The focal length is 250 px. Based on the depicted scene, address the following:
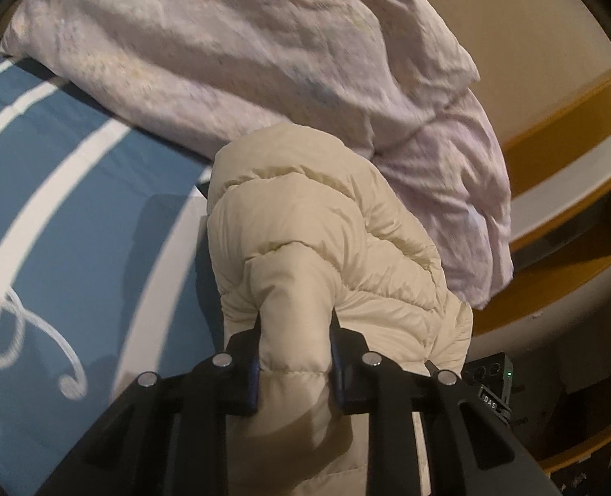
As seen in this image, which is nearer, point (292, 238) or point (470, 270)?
point (292, 238)

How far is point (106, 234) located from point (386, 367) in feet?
0.685

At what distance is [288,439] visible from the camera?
0.078 m

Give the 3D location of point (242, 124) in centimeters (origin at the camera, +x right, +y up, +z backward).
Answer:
(-6.4, 12.8, -23.2)

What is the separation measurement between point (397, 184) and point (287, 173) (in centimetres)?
25.3

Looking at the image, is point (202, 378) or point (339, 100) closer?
point (202, 378)

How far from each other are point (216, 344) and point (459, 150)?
38.4 centimetres

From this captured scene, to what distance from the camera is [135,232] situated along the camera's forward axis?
17.6 cm

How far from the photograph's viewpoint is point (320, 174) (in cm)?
14.7

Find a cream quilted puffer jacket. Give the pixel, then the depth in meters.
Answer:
(318, 229), 0.126 meters

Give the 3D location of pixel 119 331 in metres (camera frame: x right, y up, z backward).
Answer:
(-0.133, -0.060, -0.137)

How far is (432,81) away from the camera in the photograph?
239 millimetres

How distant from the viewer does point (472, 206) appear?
1.121 feet

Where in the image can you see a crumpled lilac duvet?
(258, 58)

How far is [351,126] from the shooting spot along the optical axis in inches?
10.32

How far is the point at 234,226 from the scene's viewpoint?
124mm

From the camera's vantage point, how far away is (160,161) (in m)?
0.218

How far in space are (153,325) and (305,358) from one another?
0.134m

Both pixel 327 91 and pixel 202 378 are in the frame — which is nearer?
pixel 202 378
